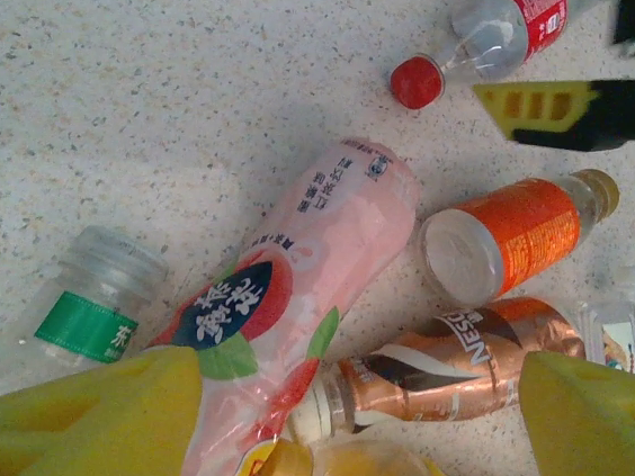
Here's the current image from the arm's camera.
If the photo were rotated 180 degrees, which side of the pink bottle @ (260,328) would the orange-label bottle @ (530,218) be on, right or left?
left

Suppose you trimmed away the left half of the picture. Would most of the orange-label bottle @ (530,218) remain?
yes

